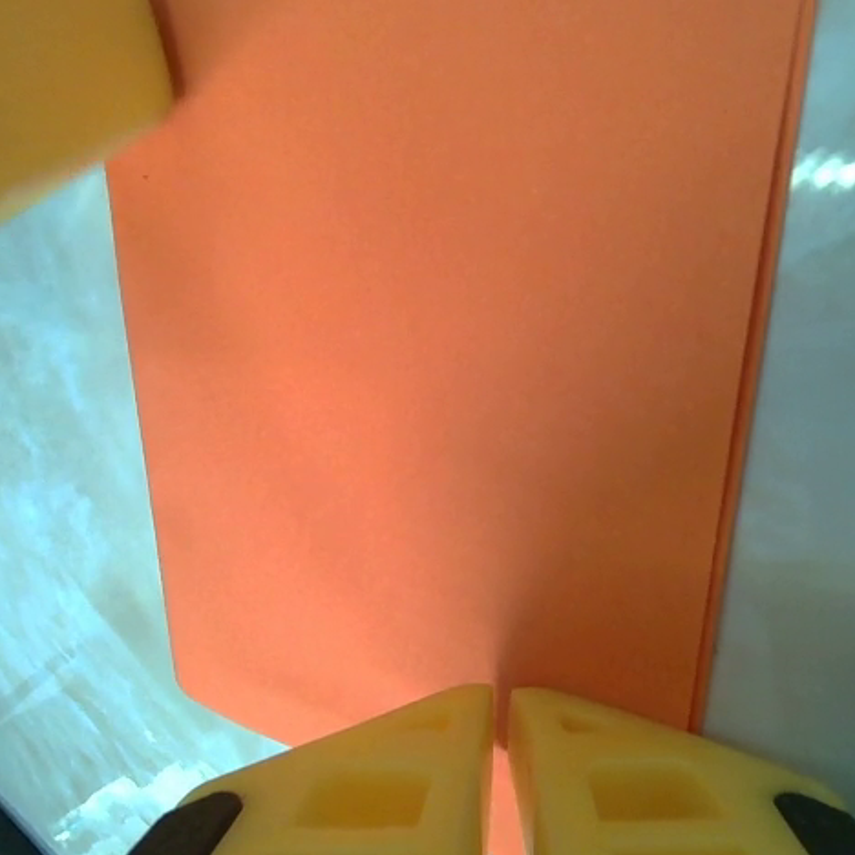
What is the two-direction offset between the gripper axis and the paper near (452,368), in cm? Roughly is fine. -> left: 1 and up: 5
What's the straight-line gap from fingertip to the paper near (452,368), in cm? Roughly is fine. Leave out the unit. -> 5
